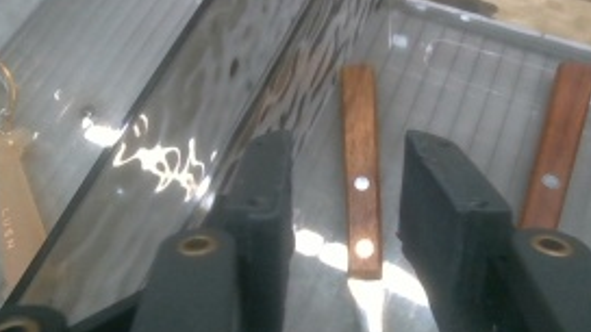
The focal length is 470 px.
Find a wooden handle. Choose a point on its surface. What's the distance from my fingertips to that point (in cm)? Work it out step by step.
Where the fingertips would meet: at (343, 164), depth ~ 11.2 cm
Wooden handle: at (576, 77), depth ~ 22.1 cm
Ahead = object depth - fingertip depth = 22.1 - 11.2 = 10.9 cm
Right of the fingertips ~ 11.8 cm
Down from the fingertips ~ -3.5 cm
Straight-line distance = sqrt(ahead**2 + right**2 + down**2) = sqrt(10.9**2 + 11.8**2 + (-3.5)**2) = 16.4 cm
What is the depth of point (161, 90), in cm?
15.5
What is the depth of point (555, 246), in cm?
7.0
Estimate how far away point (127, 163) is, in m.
0.15
